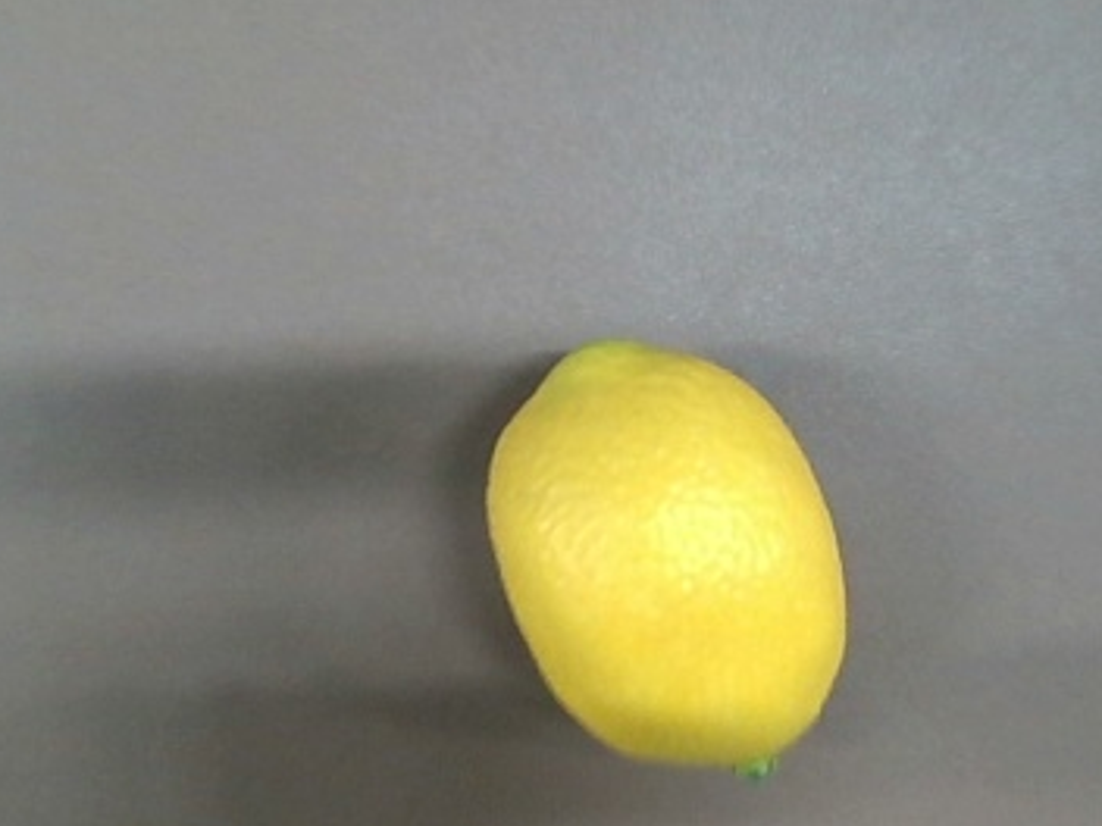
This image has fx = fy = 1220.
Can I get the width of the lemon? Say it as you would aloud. six centimetres
